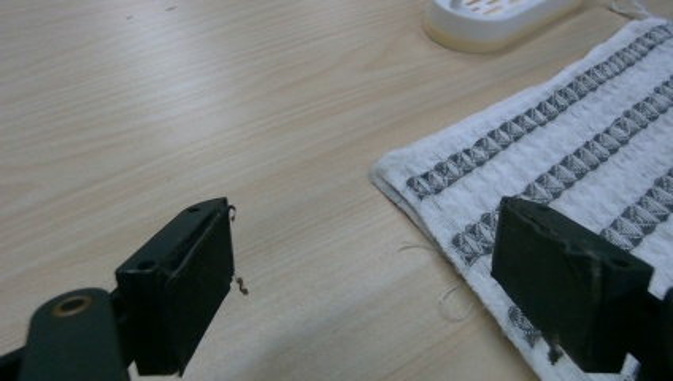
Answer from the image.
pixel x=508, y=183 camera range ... 0.180m
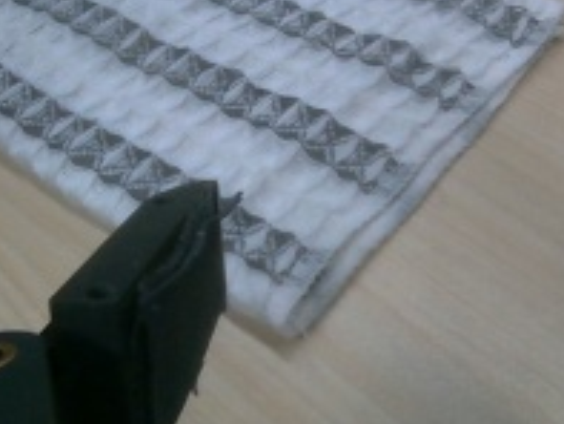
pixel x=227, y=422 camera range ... 0.143m
